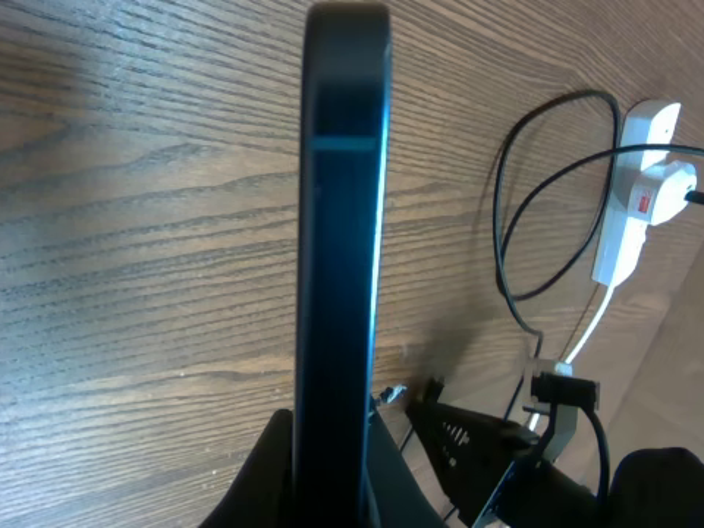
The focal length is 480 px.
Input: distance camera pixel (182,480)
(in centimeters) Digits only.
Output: 28.1
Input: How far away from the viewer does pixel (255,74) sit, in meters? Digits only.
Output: 0.214
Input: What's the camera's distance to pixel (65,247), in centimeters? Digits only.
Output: 18.6
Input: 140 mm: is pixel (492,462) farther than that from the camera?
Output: yes
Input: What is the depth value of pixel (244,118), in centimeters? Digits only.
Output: 21.8
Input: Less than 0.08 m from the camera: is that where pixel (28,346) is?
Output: no
